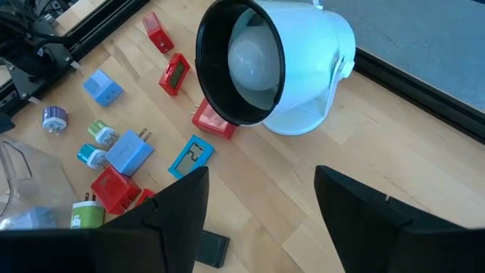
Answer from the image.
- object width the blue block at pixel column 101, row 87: 4.3 centimetres
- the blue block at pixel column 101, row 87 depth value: 42.7 centimetres
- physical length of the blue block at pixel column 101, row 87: 6.1 centimetres
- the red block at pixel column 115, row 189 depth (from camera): 34.3 centimetres
